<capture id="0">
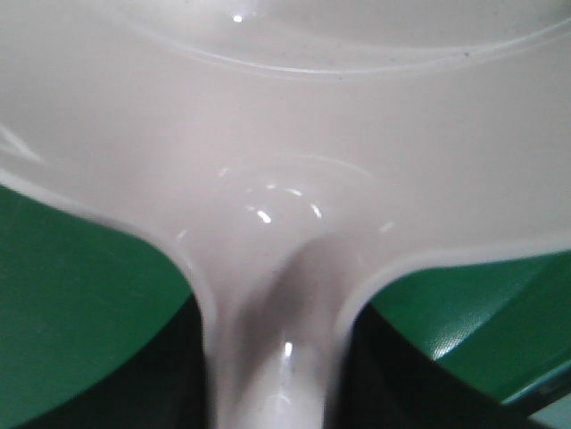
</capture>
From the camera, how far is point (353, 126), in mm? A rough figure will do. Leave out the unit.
133
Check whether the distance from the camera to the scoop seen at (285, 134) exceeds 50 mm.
yes
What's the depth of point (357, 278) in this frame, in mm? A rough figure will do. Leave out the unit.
116
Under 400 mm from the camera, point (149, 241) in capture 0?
yes
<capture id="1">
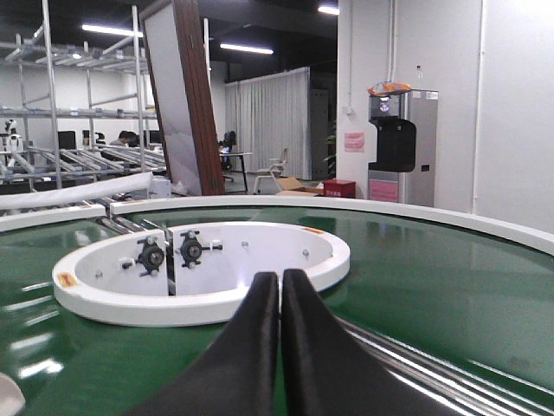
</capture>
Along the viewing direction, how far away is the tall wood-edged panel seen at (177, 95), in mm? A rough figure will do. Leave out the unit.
2173
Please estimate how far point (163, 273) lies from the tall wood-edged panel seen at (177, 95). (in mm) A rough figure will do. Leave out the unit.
1261
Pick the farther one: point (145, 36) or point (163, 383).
point (145, 36)
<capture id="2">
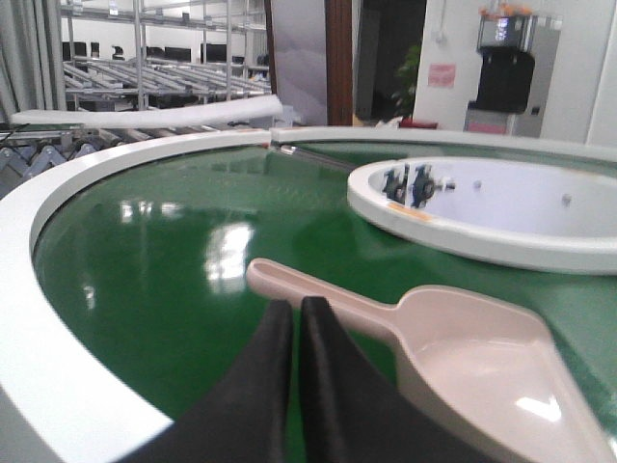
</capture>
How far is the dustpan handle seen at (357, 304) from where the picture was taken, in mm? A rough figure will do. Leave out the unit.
376
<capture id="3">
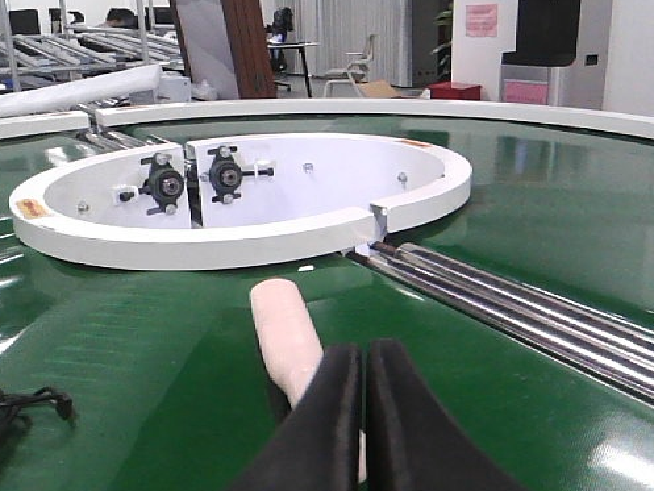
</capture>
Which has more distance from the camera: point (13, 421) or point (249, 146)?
point (249, 146)
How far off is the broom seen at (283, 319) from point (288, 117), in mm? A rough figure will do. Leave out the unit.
1335
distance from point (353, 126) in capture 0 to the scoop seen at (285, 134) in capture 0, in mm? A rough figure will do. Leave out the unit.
21
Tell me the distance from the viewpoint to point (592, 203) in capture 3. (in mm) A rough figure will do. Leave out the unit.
883
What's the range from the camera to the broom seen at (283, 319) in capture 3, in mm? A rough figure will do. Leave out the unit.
455
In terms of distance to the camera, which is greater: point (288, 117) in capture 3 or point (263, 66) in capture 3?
point (263, 66) in capture 3
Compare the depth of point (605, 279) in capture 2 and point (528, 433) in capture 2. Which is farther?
point (605, 279) in capture 2
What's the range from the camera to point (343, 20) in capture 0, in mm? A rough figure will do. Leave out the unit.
114
